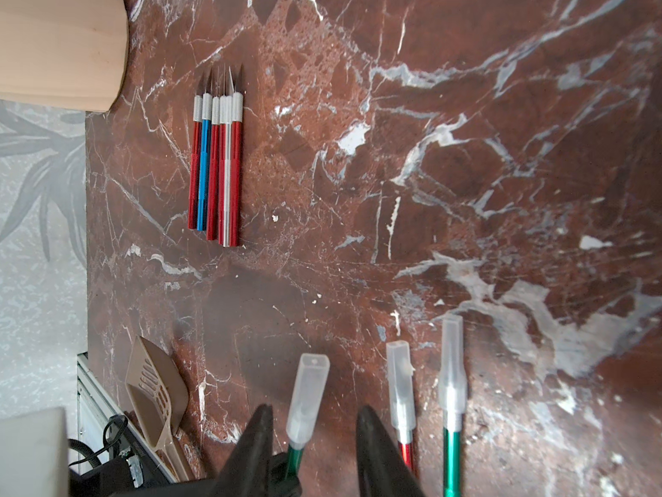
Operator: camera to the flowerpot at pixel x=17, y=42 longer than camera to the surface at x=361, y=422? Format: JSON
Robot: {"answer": true}
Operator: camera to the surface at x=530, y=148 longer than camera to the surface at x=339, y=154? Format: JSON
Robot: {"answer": false}
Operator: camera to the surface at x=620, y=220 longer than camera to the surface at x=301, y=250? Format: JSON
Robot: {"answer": false}
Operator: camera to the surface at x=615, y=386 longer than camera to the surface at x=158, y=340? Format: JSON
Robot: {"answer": false}
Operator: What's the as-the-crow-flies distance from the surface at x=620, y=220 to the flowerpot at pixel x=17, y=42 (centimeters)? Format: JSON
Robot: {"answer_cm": 48.9}
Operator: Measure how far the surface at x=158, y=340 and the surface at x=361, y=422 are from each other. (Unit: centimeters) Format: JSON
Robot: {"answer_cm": 33.4}
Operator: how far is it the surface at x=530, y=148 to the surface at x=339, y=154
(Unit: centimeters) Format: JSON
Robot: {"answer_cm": 9.6}
